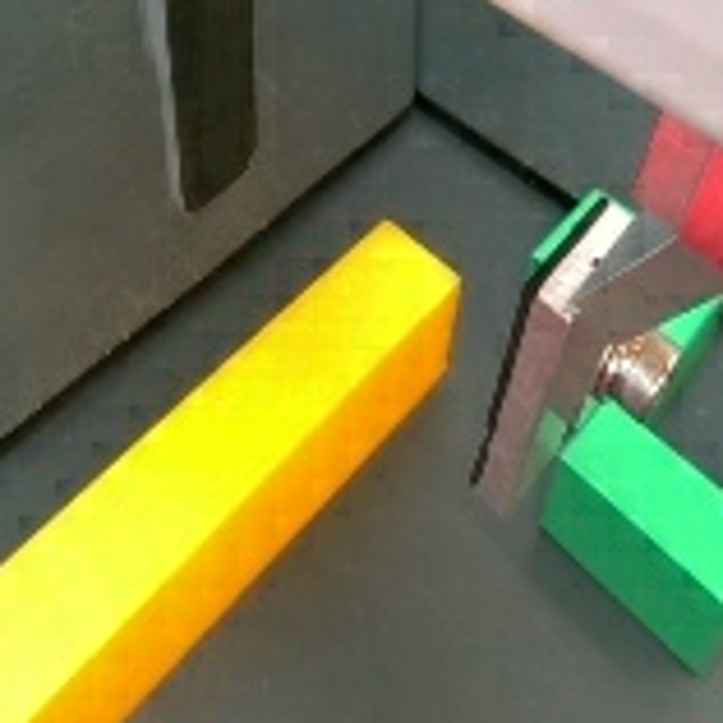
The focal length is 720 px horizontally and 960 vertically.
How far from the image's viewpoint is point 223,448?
0.739 ft

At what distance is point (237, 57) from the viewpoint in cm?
14.8

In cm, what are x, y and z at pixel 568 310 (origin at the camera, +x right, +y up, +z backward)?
(3.1, 0.6, -11.3)

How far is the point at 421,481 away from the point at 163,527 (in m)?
0.10

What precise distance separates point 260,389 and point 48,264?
99mm

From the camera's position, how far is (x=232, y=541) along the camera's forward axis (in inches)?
8.69

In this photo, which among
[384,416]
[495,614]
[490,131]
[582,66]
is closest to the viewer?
[495,614]

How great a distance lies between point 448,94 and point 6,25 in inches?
8.26

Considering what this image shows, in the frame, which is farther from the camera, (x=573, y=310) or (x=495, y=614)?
(x=495, y=614)

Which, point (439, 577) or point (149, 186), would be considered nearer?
point (439, 577)

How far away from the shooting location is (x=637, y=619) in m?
0.24

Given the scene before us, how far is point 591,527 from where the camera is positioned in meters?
0.24

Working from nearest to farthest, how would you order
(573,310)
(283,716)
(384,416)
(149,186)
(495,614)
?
(573,310) < (283,716) < (495,614) < (384,416) < (149,186)

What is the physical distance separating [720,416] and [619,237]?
0.664ft

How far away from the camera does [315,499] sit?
0.25 meters

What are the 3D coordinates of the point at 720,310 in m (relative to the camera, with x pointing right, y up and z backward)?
(0.140, 0.014, -0.296)

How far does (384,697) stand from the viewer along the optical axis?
22.2 cm

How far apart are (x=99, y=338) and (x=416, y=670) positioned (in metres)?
0.16

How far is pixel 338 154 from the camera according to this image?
35.4 cm

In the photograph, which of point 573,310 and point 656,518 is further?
point 656,518

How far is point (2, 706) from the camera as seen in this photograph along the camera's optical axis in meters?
0.18

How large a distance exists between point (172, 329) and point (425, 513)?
0.403 ft

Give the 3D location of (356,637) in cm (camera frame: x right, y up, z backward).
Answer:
(-0.2, -6.8, -23.3)
